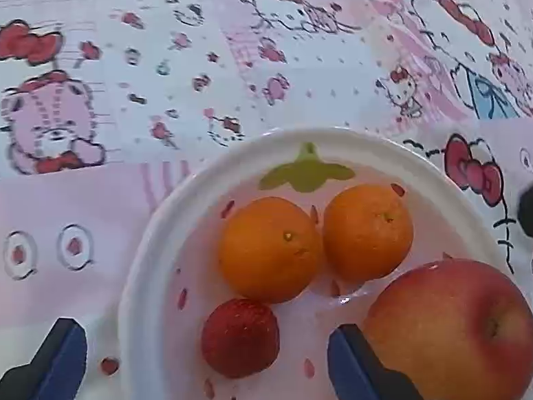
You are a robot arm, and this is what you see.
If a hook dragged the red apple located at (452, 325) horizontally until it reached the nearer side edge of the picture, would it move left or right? right
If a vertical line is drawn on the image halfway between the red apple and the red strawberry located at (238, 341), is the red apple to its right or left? right
